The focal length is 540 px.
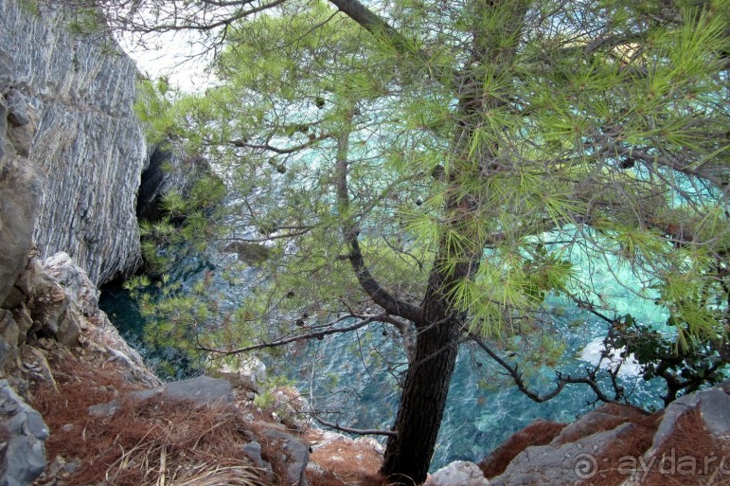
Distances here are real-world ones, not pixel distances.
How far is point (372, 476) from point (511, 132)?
274 cm

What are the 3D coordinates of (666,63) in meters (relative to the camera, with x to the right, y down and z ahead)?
(0.89, -0.53, 1.60)

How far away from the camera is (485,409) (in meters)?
5.47

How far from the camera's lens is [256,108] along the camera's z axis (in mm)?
3146

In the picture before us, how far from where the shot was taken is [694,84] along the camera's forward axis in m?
1.43

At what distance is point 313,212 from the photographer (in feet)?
10.2

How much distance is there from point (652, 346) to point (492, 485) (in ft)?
4.14

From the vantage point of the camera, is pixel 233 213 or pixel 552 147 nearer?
pixel 552 147

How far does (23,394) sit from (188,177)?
1.90 metres

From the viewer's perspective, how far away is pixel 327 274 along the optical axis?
317 cm

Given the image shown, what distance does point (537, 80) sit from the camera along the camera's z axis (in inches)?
75.0

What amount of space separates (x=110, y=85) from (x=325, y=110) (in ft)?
19.4

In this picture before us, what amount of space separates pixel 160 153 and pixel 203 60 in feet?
24.8

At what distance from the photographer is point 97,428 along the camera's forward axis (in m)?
2.11

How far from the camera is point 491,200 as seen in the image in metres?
1.75

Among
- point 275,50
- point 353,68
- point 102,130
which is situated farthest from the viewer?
point 102,130

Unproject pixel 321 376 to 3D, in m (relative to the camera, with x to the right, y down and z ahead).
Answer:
(-0.45, 1.39, 5.65)

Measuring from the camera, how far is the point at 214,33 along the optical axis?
307 cm

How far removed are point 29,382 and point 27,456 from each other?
0.66 m

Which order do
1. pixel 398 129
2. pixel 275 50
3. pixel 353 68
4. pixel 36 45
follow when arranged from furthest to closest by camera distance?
1. pixel 36 45
2. pixel 275 50
3. pixel 353 68
4. pixel 398 129

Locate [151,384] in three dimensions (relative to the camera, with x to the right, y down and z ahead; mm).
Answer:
(-1205, 798, 3059)

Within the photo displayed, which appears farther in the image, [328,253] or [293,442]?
[328,253]

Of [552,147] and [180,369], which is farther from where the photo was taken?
[180,369]
